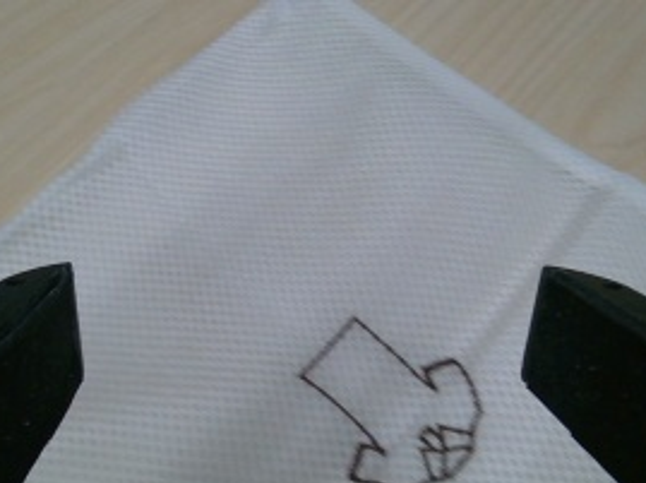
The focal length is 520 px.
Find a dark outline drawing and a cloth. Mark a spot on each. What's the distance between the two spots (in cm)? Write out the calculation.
Dark outline drawing: at (433, 431), depth ≈ 19.6 cm
Cloth: at (310, 219), depth ≈ 23.4 cm
Gap across the image ≈ 9.5 cm
Depth gap = 23.4 - 19.6 = 3.8 cm
Straight-line distance = sqrt(gap across the image^2 + depth gap^2) = sqrt(9.5^2 + 3.8^2) = 10.2 cm
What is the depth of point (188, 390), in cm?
20.7
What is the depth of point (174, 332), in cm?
21.6
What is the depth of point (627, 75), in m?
0.263
